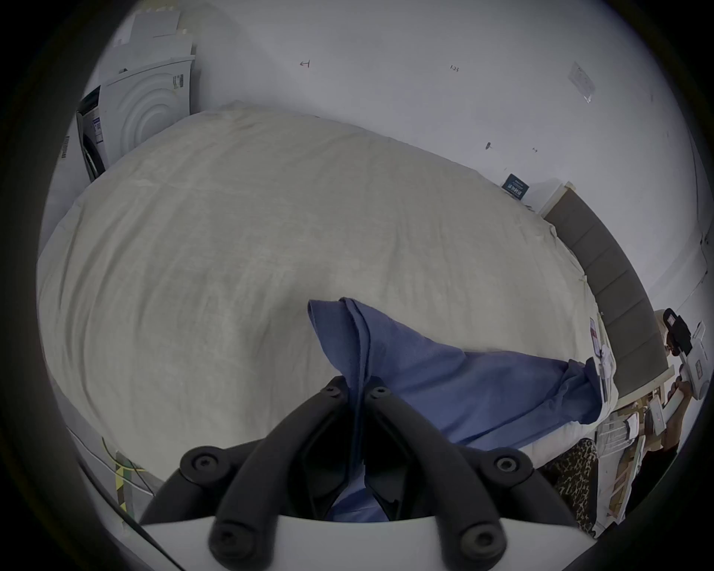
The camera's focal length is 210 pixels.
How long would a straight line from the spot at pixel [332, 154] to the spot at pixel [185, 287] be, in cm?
They're about 46.6cm apart.

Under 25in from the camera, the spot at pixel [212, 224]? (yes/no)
Yes.

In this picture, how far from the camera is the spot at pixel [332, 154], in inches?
It's roughly 18.8in from the lens.

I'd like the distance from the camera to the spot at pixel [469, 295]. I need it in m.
Estimated at 0.326m.

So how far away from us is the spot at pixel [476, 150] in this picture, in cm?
It's about 83.3cm away.

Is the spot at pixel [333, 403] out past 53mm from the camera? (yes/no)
Yes.

